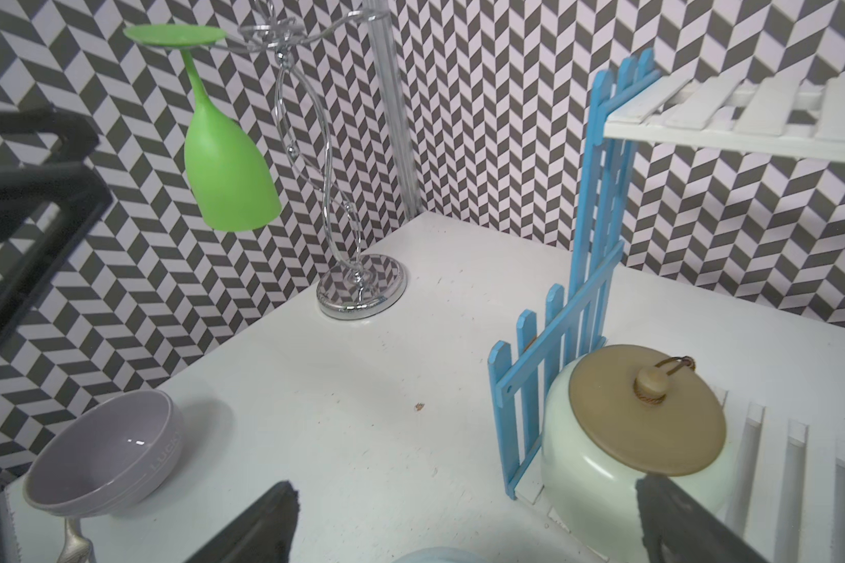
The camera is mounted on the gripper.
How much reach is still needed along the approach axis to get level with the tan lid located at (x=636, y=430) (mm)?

106

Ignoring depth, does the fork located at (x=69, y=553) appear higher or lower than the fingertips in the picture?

lower

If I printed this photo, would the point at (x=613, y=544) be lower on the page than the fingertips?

yes

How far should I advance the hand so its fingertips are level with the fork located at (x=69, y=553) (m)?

0.12

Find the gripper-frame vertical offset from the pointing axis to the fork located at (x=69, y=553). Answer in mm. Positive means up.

-249

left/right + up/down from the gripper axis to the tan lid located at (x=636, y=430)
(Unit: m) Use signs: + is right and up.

+0.12, -0.09

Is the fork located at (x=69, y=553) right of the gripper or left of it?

left

